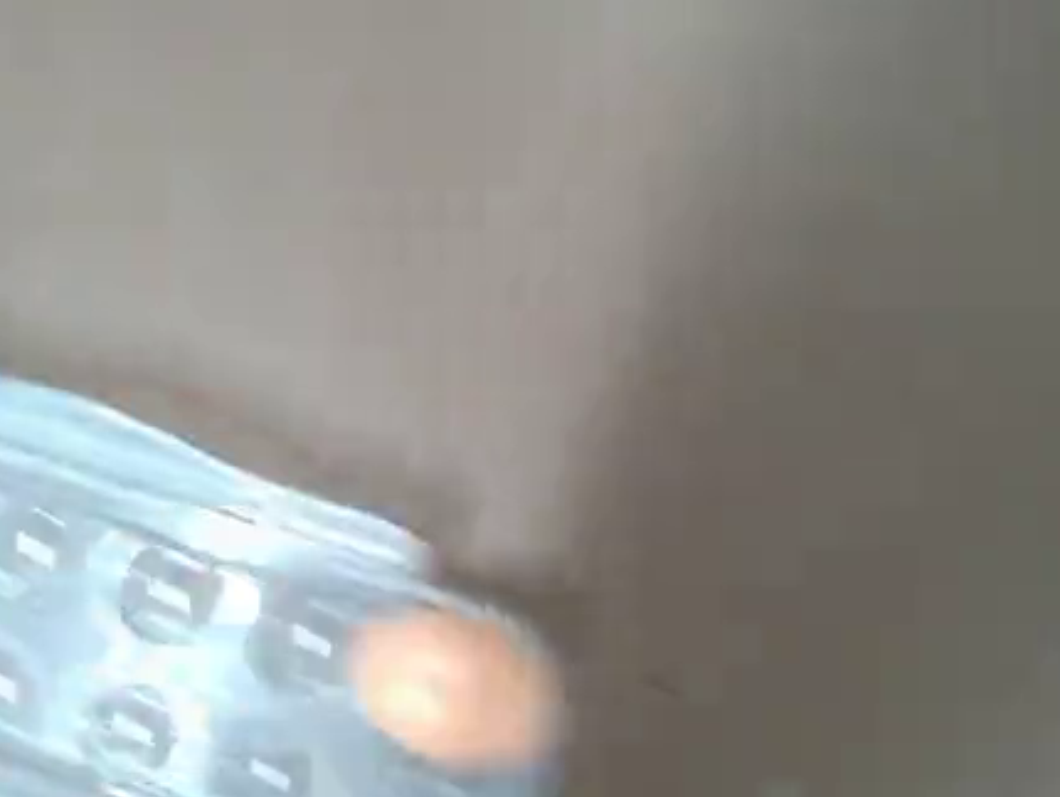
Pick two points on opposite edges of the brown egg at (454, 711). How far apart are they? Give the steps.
Physical size ≈ 4.2 cm
Edge pixels: (454, 613), (454, 768)
Size in pixels = 768 - 613 = 155 px
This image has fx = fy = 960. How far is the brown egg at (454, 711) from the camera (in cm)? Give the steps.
Distance = focal length * physical size / size in pixels = 960 * 4.2 / 155 = 26.0 cm
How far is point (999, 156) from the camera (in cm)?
28.1
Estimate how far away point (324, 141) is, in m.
0.287
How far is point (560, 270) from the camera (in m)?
0.288
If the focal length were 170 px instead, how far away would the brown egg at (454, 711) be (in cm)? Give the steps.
Distance = focal length * physical size / size in pixels = 170 * 4.2 / 155 = 4.6 cm
